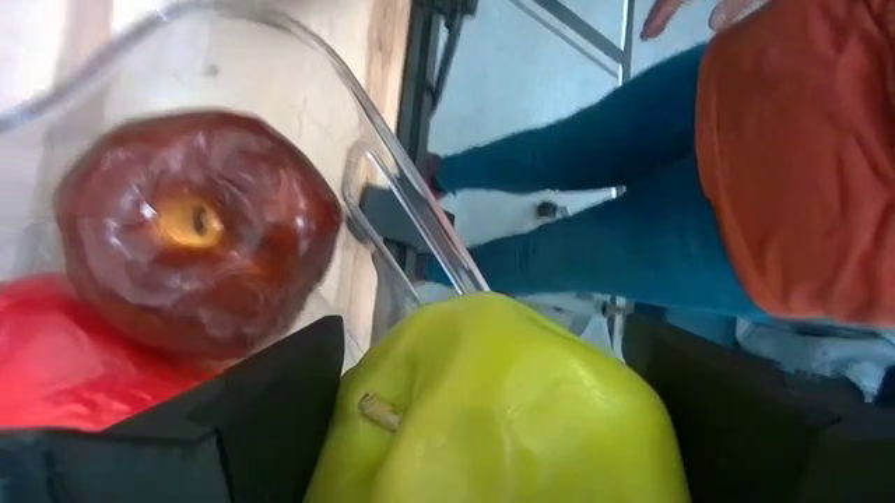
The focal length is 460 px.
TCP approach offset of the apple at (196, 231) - 0.020 m
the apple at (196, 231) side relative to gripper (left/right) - left
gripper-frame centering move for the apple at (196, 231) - 0.079 m left; 0.020 m up
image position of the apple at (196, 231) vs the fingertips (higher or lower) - higher
